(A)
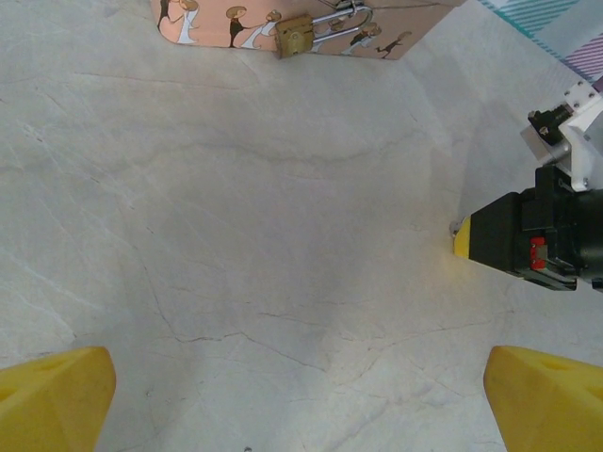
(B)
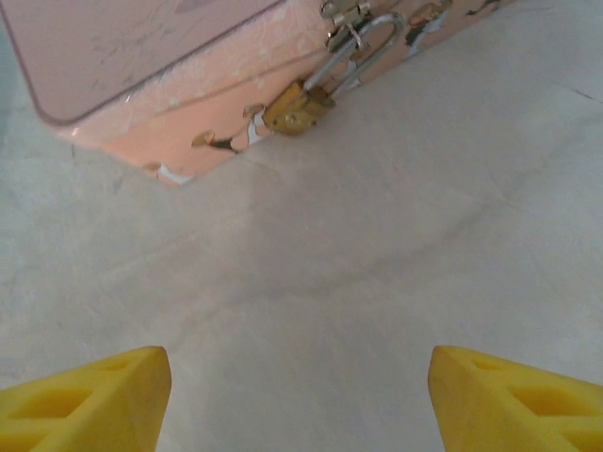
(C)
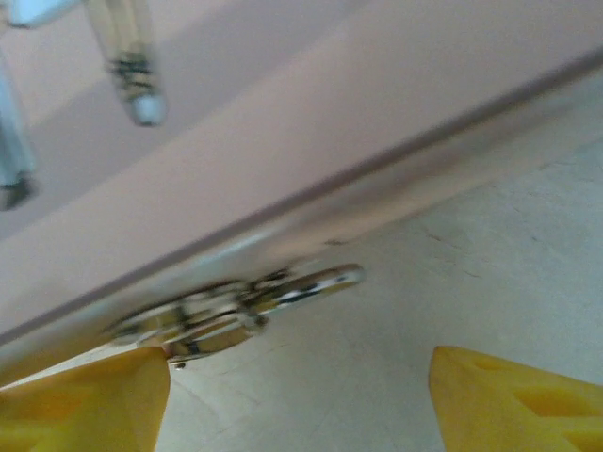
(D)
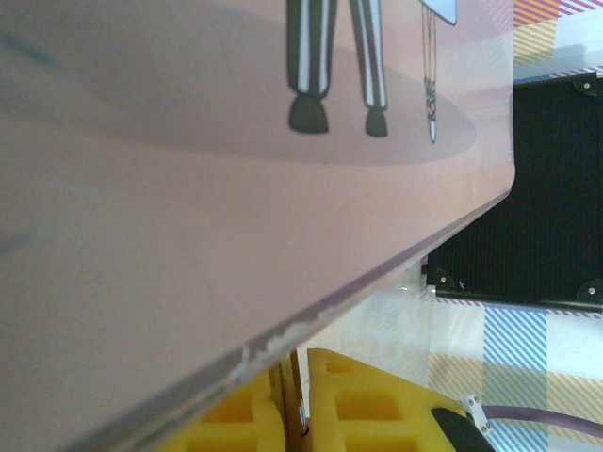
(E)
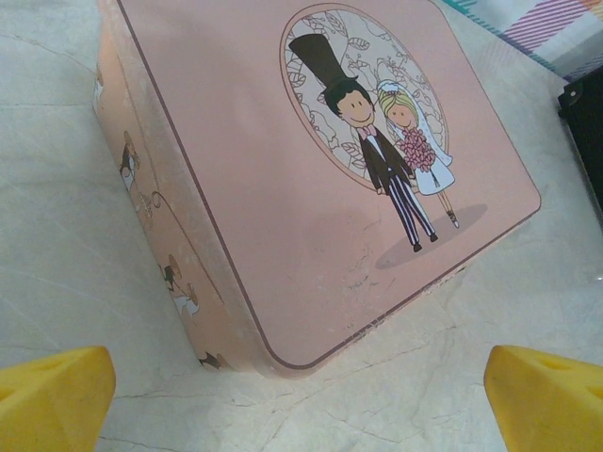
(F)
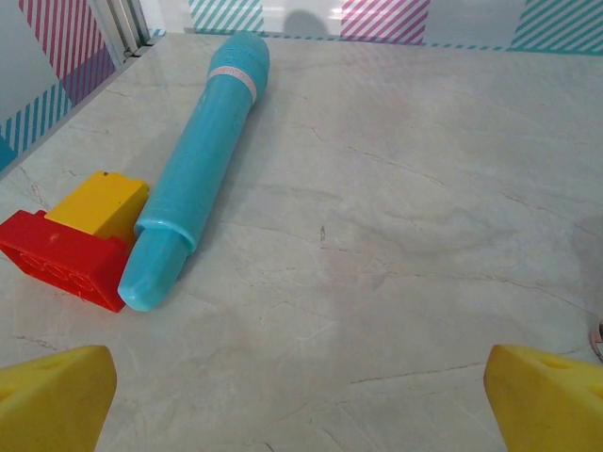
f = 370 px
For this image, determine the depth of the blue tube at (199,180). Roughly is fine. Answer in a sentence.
The camera sees the blue tube at (199,180) at a depth of 200 mm.
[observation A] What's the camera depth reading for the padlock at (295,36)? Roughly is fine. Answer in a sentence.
The padlock at (295,36) has a depth from the camera of 257 mm.
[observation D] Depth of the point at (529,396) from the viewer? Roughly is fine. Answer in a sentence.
Along the camera's viewing axis, the point at (529,396) is 561 mm out.
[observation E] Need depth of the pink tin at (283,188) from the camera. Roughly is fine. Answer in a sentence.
The pink tin at (283,188) appears at a camera distance of 150 mm.
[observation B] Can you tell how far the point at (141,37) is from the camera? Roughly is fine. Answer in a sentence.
The camera's distance to the point at (141,37) comes out to 134 mm.
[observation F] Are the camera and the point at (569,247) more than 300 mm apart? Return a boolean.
false
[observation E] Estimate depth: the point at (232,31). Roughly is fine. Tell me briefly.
The point at (232,31) is at a depth of 163 mm.
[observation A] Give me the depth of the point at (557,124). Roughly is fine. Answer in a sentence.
Looking through the camera, the point at (557,124) is about 257 mm away.
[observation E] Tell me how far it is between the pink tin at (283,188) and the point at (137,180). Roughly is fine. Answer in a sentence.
The point at (137,180) lies at a distance from the pink tin at (283,188) of about 79 mm.
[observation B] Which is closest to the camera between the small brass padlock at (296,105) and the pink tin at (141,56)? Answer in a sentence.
Of the small brass padlock at (296,105) and the pink tin at (141,56), the shallower in depth is the pink tin.
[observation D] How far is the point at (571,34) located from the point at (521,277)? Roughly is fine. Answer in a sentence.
A string stretched from the point at (571,34) to the point at (521,277) would measure 383 mm.
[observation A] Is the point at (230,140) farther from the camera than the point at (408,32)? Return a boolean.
false
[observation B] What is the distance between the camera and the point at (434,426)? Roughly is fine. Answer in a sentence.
The distance between the lens and the point at (434,426) is 176 mm.
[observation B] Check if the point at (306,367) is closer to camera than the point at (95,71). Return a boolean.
false
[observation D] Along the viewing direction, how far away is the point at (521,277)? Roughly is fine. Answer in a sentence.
The point at (521,277) has a depth from the camera of 451 mm.
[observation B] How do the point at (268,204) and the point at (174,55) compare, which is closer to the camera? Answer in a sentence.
Of the point at (268,204) and the point at (174,55), the lower depth value goes to the point at (174,55).
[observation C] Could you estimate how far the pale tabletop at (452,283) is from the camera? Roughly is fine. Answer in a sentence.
Looking through the camera, the pale tabletop at (452,283) is about 110 mm away.
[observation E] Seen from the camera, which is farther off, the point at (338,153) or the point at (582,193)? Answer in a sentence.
Depth comparison of the point at (338,153) and the point at (582,193): the farther is the point at (582,193).
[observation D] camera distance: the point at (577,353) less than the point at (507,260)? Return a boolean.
false
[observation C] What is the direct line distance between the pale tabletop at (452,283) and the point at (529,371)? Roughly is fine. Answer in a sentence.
A string stretched from the pale tabletop at (452,283) to the point at (529,371) would measure 38 mm.
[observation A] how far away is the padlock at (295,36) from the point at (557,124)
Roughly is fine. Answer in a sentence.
The straight-line distance between the point at (557,124) and the padlock at (295,36) is 194 mm.
